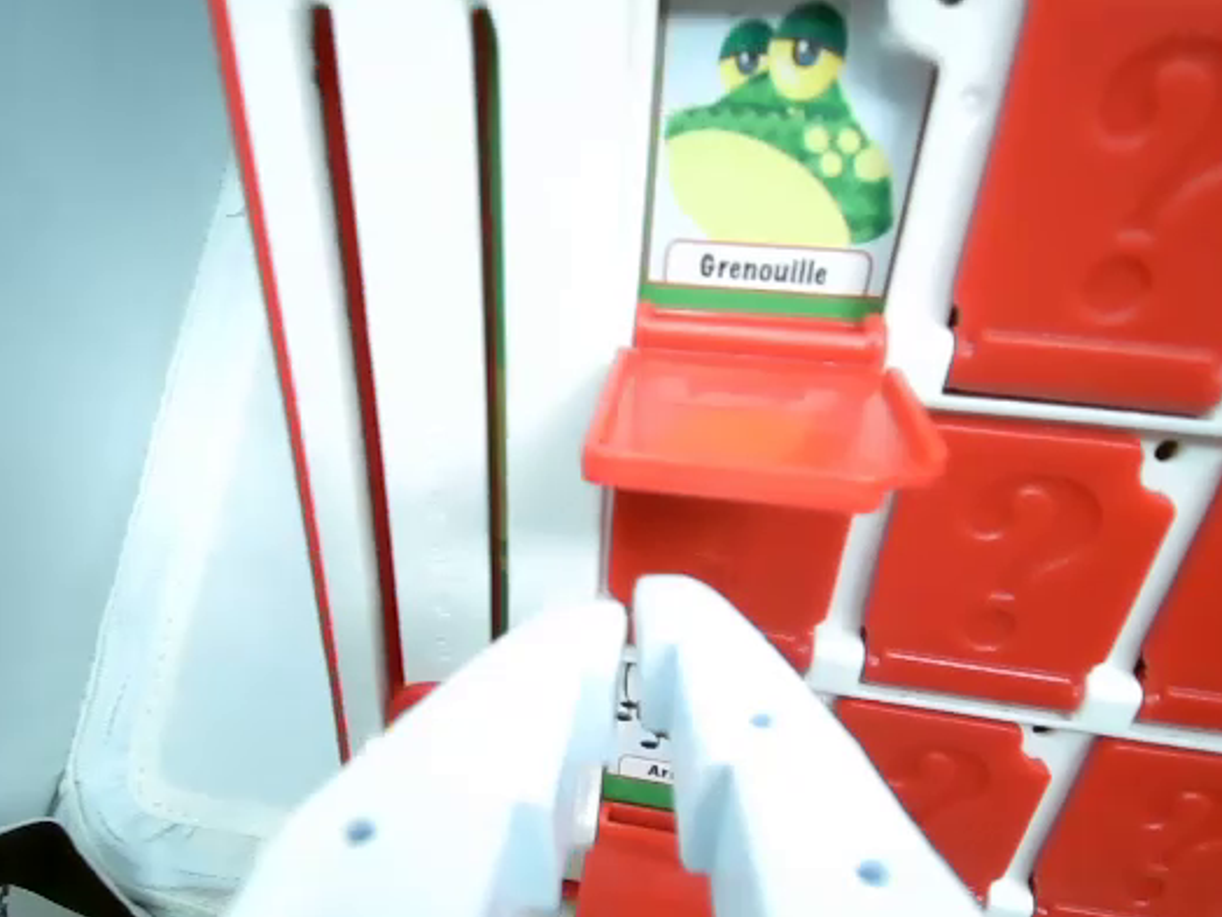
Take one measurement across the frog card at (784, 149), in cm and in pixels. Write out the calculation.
Actual span ≈ 2.5 cm
Endpoints: (653, 139), (916, 159)
Span in the image = √((916 − 653)² + (159 − 139)²) = 264 px
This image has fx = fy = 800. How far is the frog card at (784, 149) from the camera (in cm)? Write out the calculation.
Distance from the camera = focal length × actual span ÷ span in the image = 800 × 2.5 ÷ 264 = 7.6 cm
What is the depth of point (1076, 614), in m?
0.09
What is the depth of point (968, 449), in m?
0.09
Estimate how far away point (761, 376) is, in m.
0.08
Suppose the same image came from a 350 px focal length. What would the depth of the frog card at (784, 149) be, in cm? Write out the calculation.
Distance from the camera = focal length × actual span ÷ span in the image = 350 × 2.5 ÷ 264 = 3.3 cm
